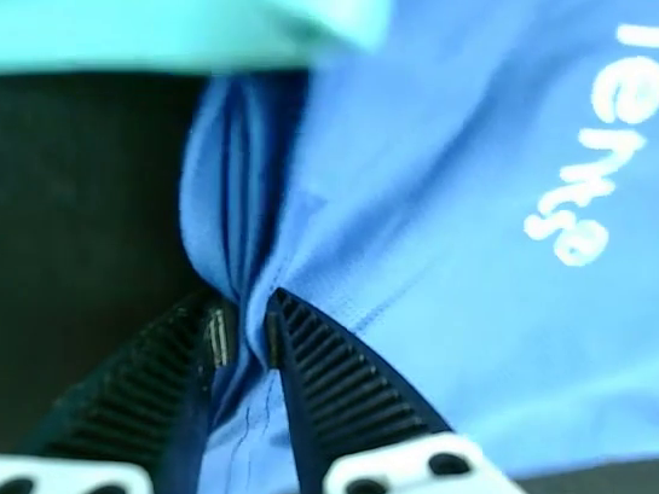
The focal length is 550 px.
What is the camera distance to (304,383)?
0.099m

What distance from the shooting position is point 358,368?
101 mm

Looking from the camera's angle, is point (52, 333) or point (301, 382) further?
point (52, 333)

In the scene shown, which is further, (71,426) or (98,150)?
(98,150)

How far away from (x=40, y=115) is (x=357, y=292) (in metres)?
0.081

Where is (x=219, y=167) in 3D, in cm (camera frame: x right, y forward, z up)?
(-2.4, 11.6, 1.7)

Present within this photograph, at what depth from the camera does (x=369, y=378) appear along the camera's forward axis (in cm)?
9.9

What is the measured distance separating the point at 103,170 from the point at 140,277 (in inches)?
1.15

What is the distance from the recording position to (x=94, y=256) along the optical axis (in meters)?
0.130

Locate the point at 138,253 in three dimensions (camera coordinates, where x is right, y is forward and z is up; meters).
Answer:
(-0.046, 0.131, -0.001)

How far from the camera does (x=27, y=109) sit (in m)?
0.109

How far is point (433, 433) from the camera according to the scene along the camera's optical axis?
0.088 meters

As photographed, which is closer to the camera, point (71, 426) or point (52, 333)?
point (71, 426)

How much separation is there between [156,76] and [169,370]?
5.7cm

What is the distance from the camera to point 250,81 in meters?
0.107

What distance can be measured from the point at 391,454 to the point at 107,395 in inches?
1.83

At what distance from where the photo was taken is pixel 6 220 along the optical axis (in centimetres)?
12.2
